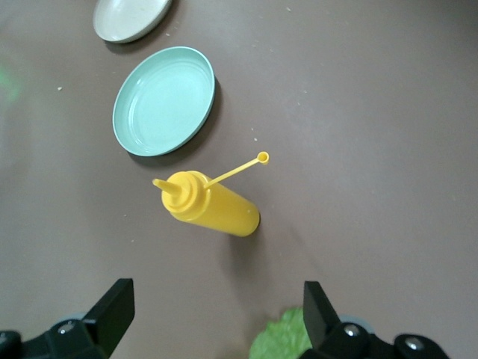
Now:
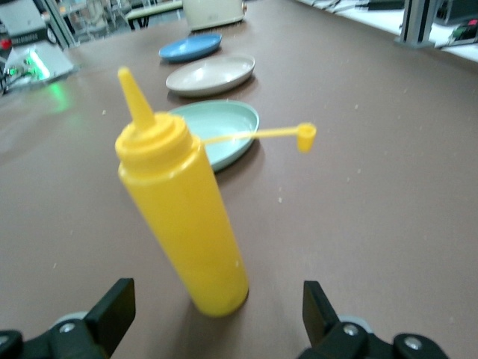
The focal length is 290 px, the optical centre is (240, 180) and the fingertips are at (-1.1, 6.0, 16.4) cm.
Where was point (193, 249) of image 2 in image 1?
[225, 223]
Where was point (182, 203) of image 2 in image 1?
[212, 214]
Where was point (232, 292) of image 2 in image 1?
[251, 223]
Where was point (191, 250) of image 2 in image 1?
[224, 224]
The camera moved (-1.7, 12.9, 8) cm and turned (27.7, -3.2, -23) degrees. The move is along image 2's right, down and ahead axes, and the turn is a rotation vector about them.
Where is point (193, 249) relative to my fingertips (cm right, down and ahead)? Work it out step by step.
In image 1: (225, 223)
Lens distortion: small
With the camera's turn undone = (225, 223) rotated by (-27.7, 3.2, 23) degrees = (189, 378)
Shift in y = 378 − 249 = 129 px
Pixels from centre = 378 − 180 = 198 px
Depth = (focal length × move down − pixels from centre × move ahead) / shift = (290 × 12.9 − 198 × 8) / 129 = (3741 − 1584) / 129 = 2157 / 129 = 16.7 cm
Right of the camera = (x − centre x) × depth / focal length = (193 − 240) × 16.7 / 290 = -2.7 cm
Down from the camera = (y − centre y) × depth / focal length = (249 − 180) × 16.7 / 290 = 4.0 cm
Offset = (right, down, depth) − fingertips = (-2.7, 4.0, 16.7) − (-1.1, 6.0, 16.4) = (-1.6, -2.0, 0.3) cm
Between the fingers? no
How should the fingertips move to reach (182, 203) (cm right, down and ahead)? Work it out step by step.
In image 1: (212, 214)
Lens distortion: small
With the camera's turn undone = (212, 214) rotated by (-27.7, 3.2, 23) degrees = (180, 359)
Shift in y = 359 − 203 = 156 px
Pixels from centre = 359 − 180 = 179 px
Depth = (focal length × move down − pixels from centre × move ahead) / shift = (290 × 12.9 − 179 × 8) / 156 = (3741 − 1432) / 156 = 2309 / 156 = 14.8 cm
Right of the camera = (x − centre x) × depth / focal length = (182 − 240) × 14.8 / 290 = -3.0 cm
Down from the camera = (y − centre y) × depth / focal length = (203 − 180) × 14.8 / 290 = 1.2 cm
Offset = (right, down, depth) − fingertips = (-3.0, 1.2, 14.8) − (-1.1, 6.0, 16.4) = (-1.9, -4.8, -1.6) cm
Between the fingers? no
